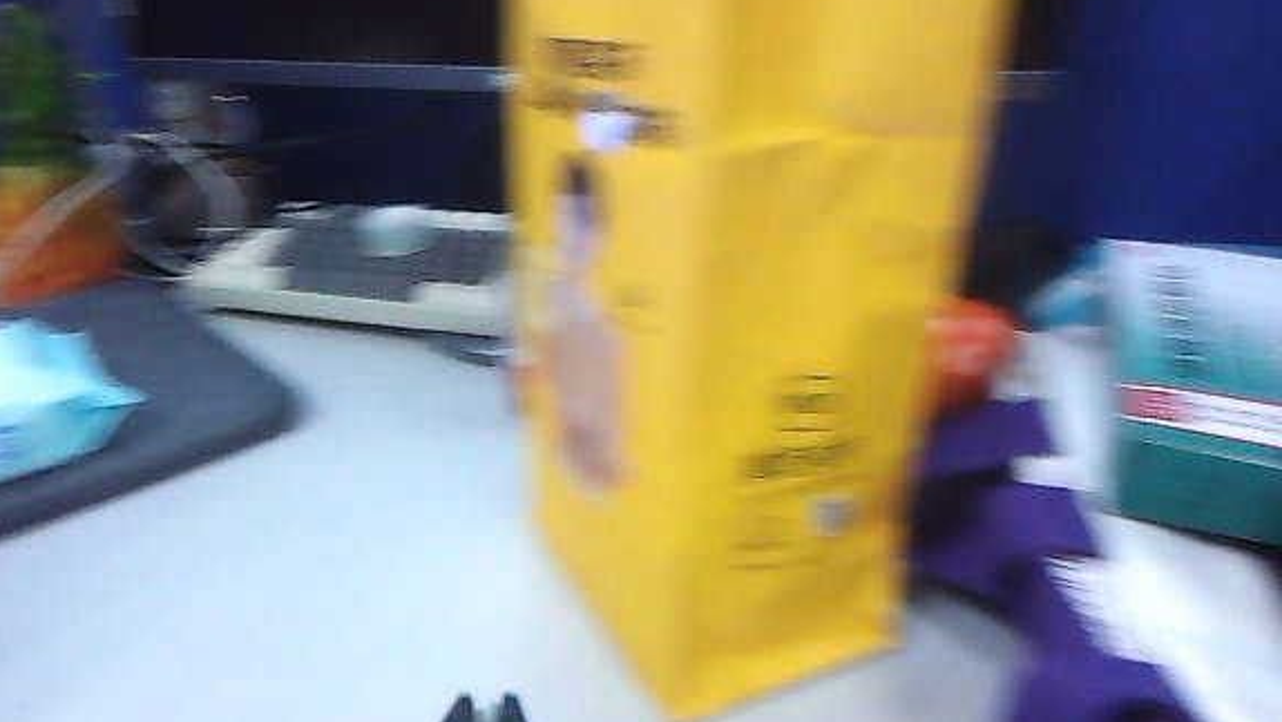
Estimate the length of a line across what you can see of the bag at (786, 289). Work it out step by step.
Actual size: about 17.8 cm
Endpoints: (519, 289), (948, 289)
Size in the image = 948 - 519 = 429 px
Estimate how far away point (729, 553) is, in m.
0.352
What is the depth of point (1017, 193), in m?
0.668
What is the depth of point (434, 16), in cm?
64.5
